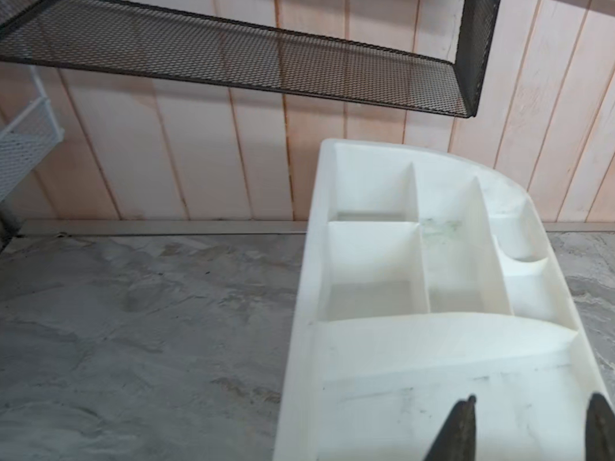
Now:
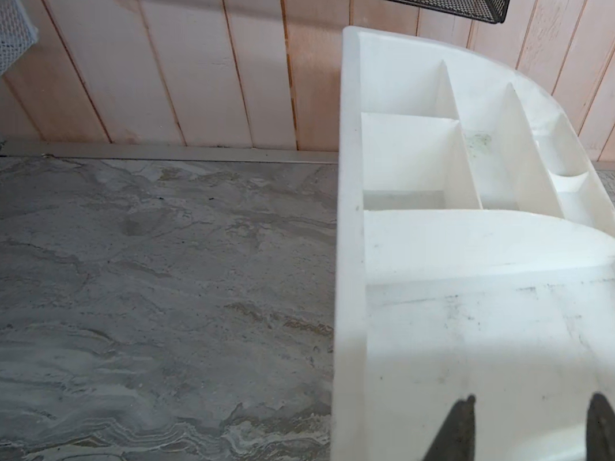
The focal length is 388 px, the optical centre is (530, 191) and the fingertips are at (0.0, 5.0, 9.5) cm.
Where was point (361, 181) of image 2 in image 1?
[320, 288]
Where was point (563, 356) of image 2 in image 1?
[509, 448]
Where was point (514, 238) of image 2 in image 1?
[463, 335]
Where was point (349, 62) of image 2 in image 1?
[325, 174]
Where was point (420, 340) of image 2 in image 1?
[371, 436]
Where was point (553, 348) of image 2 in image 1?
[499, 440]
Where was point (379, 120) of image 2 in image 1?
[344, 228]
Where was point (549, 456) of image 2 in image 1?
out of view
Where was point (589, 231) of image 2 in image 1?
[537, 324]
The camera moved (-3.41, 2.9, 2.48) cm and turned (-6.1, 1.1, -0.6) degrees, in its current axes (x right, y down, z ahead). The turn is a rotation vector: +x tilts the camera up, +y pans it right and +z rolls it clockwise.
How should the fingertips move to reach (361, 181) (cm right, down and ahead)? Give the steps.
In image 1: (320, 288)
Lens distortion: small, but non-square pixels can throw off triangulation
Depth by eye ≈ 16.6 cm
Right of the camera = (x − centre x) × depth / focal length = (361 − 530) × 16.6 / 388 = -7.2 cm
Down from the camera = (y − centre y) × depth / focal length = (181 − 191) × 16.6 / 388 = -0.4 cm
From the fingertips = (right, down, depth) − fingertips = (-7.2, -0.4, 16.6) − (0.0, 5.0, 9.5) = (-7.2, -5.4, 7.1) cm
Is that point where the fingertips would close? no
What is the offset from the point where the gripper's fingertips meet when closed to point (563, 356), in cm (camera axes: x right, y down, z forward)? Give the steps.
In image 1: (509, 448)
Lens distortion: small
With the camera's turn undone = (509, 448) rotated by (6.1, -1.1, 0.6) degrees = (501, 392)
Parallax in x = 501 − 563 = -62 px
Pixels from centre = 501 − 530 = -29 px
Depth = (focal length × move right − pixels from centre × move ahead) / parallax = (388 × (-3.41) − (-29) × 2.48) / (-62) = (-1323.08 − (-71.92)) / (-62) = -1251.16 / (-62) = 20.2 cm
Right of the camera ≈ 1.7 cm
Down from the camera ≈ 8.0 cm
From the fingertips = (right, down, depth) − fingertips = (1.7, 8.0, 20.2) − (0.0, 5.0, 9.5) = (1.7, 3.0, 10.7) cm
Is that point where the fingertips would close? no
